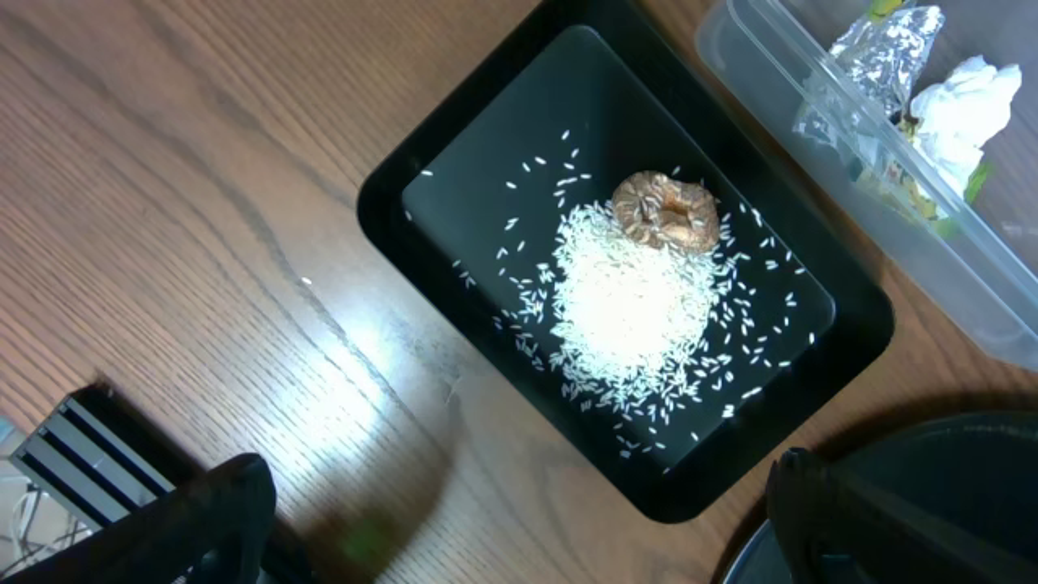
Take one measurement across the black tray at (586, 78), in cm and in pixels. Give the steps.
True size ≈ 28.0 cm
Edges: (462, 84), (800, 422)
Size in pixels = √((800 − 462)² + (422 − 84)²) = 478 px
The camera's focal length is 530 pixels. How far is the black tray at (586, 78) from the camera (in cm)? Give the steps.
Depth = focal length × true size ÷ size in pixels = 530 × 28.0 ÷ 478 = 31.0 cm
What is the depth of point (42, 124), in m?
0.316
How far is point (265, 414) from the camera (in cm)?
34.1
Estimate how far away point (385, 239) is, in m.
0.311
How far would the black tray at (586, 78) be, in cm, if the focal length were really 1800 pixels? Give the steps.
Depth = focal length × true size ÷ size in pixels = 1800 × 28.0 ÷ 478 = 105.4 cm
